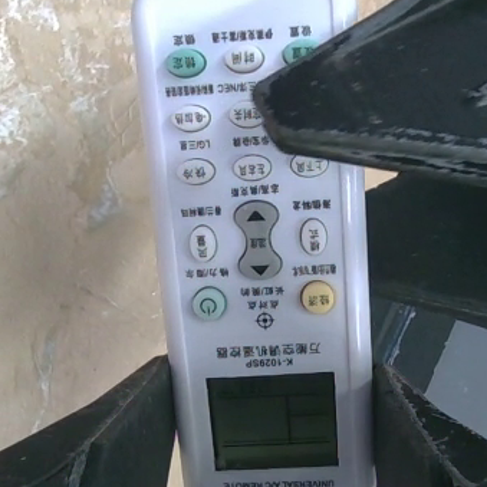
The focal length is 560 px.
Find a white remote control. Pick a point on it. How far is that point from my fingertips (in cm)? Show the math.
Where the fingertips would meet: pixel (274, 371), depth ≈ 14.8 cm
White remote control: pixel (262, 224), depth ≈ 12.4 cm
Forward = object depth - fingertip depth = 12.4 - 14.8 = -2.4 cm
Right of the fingertips ≈ -0.1 cm
Down from the fingertips ≈ -3.6 cm
Distance = sqrt(forward^2 + right^2 + down^2) = sqrt((-2.4)^2 + (-0.1)^2 + (-3.6)^2) = 4.3 cm
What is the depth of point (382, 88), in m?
0.092
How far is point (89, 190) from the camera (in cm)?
23.8
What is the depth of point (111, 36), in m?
0.244
